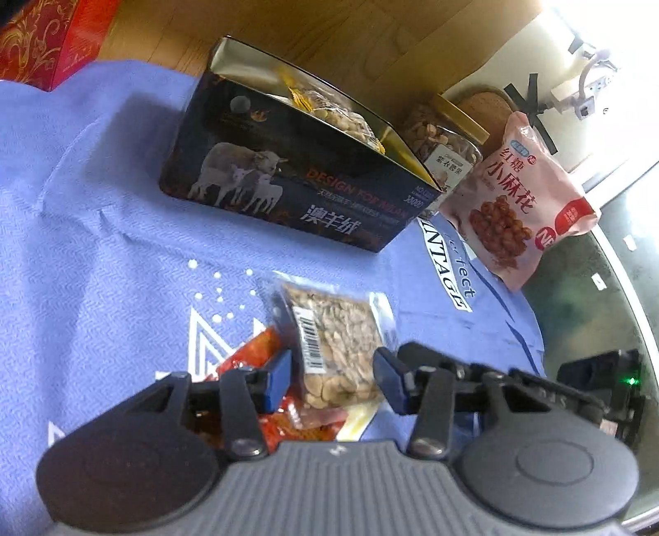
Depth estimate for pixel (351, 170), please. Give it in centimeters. About 18.9 cm.
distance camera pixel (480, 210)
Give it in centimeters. About 43.2 cm.
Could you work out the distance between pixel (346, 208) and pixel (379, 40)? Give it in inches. About 9.3 in.
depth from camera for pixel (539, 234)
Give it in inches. About 15.6 in.
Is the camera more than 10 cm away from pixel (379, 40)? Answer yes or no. Yes.
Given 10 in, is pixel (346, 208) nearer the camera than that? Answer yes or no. Yes.
